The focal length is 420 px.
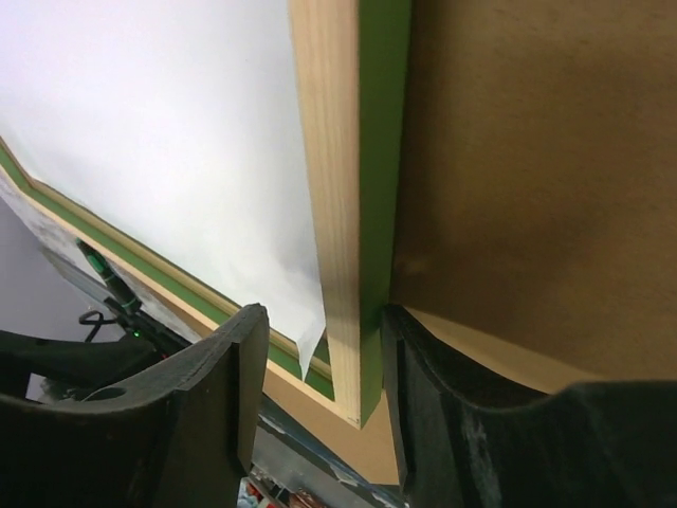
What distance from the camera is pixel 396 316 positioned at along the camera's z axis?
0.402 ft

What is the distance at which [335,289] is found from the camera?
5.19 inches

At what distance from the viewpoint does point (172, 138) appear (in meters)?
0.17

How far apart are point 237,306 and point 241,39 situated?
17.1cm

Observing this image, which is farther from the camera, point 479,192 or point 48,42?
point 48,42

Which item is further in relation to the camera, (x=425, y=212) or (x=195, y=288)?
(x=195, y=288)

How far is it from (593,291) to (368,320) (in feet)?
0.22

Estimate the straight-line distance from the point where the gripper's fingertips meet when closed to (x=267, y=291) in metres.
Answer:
0.07

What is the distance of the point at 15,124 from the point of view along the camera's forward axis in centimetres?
29.3

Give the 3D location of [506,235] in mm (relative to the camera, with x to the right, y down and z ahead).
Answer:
(42, -5, 107)

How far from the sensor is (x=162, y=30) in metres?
0.13

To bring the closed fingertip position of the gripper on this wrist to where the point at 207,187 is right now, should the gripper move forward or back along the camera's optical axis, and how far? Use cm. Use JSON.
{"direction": "forward", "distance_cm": 3.2}

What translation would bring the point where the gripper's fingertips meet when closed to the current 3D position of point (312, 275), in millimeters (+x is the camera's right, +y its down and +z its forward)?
(-6, -12, 24)

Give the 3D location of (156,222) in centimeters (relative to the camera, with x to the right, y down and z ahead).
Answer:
(-11.0, -2.0, 24.6)

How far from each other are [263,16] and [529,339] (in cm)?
11.8

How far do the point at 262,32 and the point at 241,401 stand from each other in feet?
0.31

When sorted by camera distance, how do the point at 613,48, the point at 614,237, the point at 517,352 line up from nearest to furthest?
1. the point at 613,48
2. the point at 614,237
3. the point at 517,352

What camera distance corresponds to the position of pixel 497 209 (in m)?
0.10

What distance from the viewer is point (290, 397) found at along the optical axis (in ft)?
1.11

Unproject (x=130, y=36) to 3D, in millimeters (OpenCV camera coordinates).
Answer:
(-74, -77, 144)

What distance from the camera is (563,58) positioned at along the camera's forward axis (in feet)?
0.24

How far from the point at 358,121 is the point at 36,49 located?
0.20m

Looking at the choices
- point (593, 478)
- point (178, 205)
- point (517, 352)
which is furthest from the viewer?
point (178, 205)

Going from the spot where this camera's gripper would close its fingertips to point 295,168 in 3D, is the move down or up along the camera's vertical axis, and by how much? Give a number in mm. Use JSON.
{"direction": "up", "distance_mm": 48}

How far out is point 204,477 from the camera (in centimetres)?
7.9

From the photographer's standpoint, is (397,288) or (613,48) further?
(397,288)
